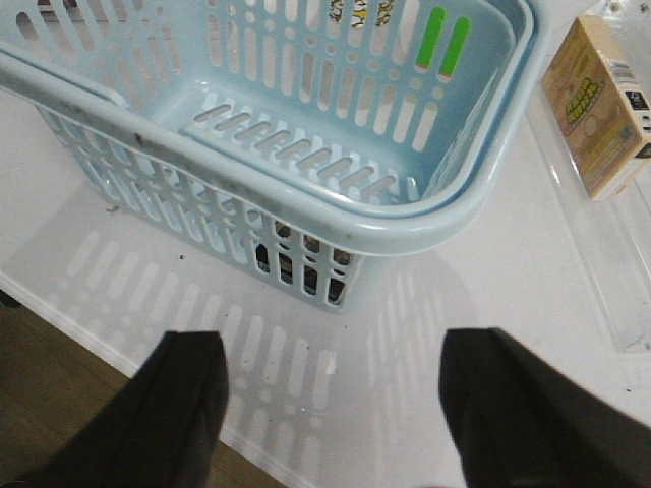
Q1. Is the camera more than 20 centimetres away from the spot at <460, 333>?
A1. Nope

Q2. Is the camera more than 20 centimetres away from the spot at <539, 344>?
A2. Yep

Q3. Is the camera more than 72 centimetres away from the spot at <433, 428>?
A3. Nope

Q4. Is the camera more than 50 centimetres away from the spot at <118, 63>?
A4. Nope

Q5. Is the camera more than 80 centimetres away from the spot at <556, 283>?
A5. Nope

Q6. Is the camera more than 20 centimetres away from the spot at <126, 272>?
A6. Yep

